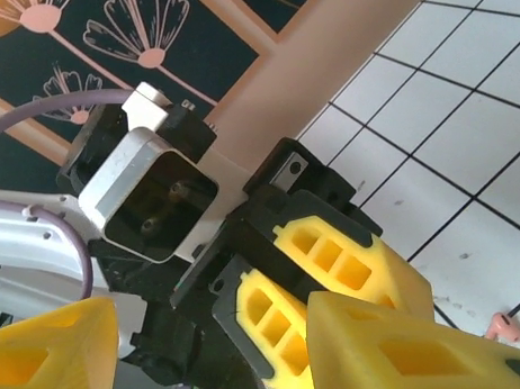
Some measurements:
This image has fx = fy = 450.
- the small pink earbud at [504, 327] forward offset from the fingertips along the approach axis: 17.8cm
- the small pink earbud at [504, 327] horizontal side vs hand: Right
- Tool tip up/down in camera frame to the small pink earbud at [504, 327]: Down
